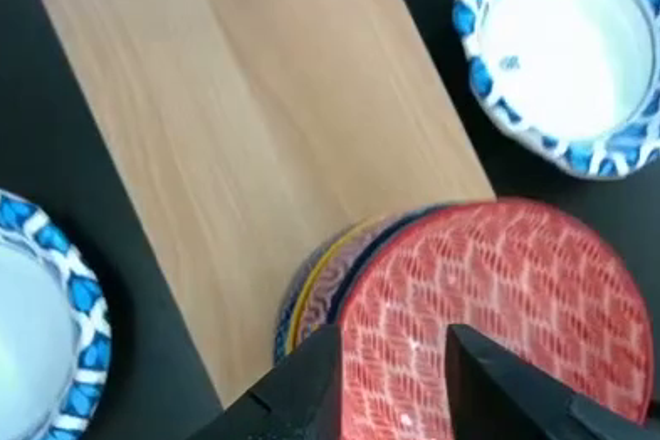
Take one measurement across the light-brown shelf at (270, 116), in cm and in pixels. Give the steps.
Physical size: about 19.6 cm
Opposite edges: (125, 183), (425, 47)
Apparent size = sqrt((425 - 125)^2 + (183 - 47)^2) = 329 px
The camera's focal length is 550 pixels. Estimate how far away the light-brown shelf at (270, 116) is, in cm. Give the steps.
Distance from the camera = focal length * physical size / apparent size = 550 * 19.6 / 329 = 32.8 cm
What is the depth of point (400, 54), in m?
0.334
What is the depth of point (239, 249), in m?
0.312
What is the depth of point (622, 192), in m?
0.389
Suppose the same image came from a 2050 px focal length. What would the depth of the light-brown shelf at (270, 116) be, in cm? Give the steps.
Distance from the camera = focal length * physical size / apparent size = 2050 * 19.6 / 329 = 122.1 cm
